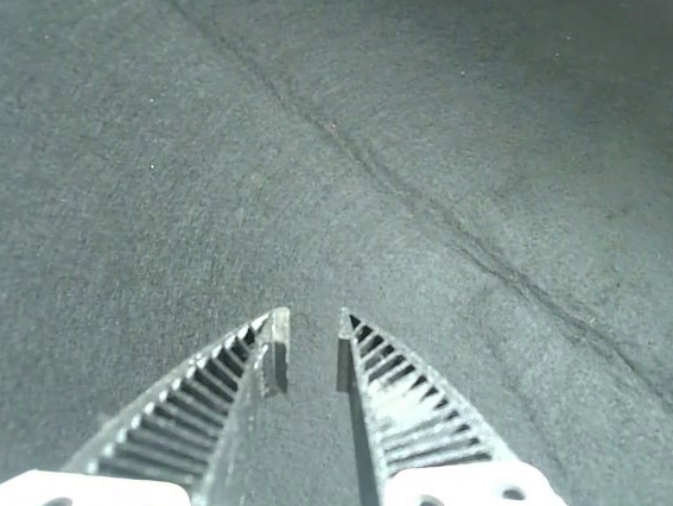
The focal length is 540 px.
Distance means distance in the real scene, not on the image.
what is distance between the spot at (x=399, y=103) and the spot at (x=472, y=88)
4 cm.

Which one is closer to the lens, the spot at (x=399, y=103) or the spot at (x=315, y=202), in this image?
The spot at (x=315, y=202).

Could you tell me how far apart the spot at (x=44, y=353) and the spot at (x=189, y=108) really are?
11 cm.

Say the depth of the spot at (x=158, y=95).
23 cm.

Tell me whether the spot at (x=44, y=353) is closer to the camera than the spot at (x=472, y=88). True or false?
True.

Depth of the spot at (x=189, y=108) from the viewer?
23 cm.

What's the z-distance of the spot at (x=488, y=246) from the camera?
22 cm.

